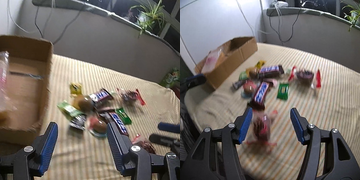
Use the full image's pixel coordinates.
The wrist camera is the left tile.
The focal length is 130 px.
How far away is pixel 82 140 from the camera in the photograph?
198 mm

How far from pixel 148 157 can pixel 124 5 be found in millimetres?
1565

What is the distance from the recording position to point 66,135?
19.4 centimetres

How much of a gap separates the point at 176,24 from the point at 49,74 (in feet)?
6.758

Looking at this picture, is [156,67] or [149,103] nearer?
[149,103]

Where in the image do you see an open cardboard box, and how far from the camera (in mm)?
[28, 58], 314 mm

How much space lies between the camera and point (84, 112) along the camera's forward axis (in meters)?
0.254

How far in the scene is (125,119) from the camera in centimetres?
27.8

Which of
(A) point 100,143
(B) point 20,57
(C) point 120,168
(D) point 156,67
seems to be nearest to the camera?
(C) point 120,168

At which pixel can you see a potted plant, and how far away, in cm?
(150, 16), 63.9 cm

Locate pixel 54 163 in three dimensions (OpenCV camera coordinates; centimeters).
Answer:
(-4.8, 10.5, 14.9)

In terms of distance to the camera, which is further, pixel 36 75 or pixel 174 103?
pixel 174 103

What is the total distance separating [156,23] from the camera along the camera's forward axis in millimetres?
686

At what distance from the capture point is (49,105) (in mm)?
232

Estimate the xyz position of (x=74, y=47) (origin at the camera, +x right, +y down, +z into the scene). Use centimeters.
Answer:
(-9.0, -25.3, 70.9)

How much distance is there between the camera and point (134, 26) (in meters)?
0.667

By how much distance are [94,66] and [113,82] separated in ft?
0.293

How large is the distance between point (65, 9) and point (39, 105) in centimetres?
56.5

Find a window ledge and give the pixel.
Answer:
(105,12)

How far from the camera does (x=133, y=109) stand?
330 mm

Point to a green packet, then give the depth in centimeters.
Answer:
(171,77), 92.1 centimeters
